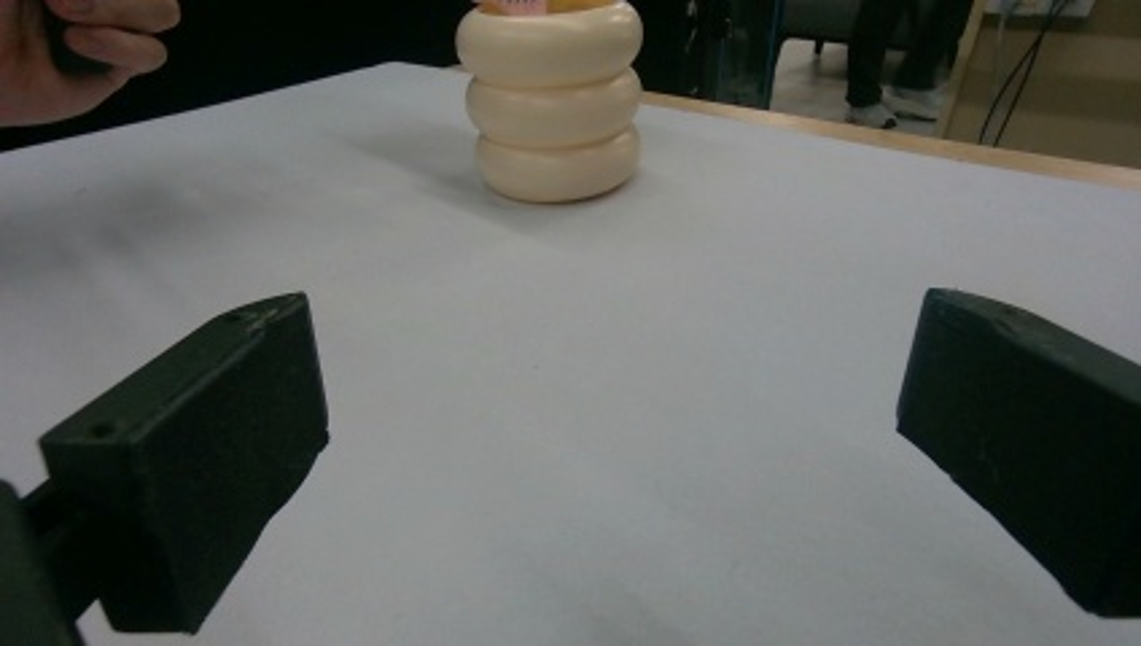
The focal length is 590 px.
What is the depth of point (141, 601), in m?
0.060
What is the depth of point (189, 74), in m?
0.721
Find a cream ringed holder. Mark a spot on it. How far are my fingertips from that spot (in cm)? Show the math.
Where the fingertips would meet: at (615, 367), depth ≈ 11.2 cm
Cream ringed holder: at (555, 103), depth ≈ 30.4 cm
Ahead = object depth − fingertip depth = 30.4 − 11.2 = 19.2 cm
Right of the fingertips ≈ -1.5 cm
Down from the fingertips ≈ -12.4 cm
Straight-line distance = √(ahead² + right² + down²) = √(19.2² + (-1.5)² + (-12.4)²) = 22.9 cm
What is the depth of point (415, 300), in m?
0.268
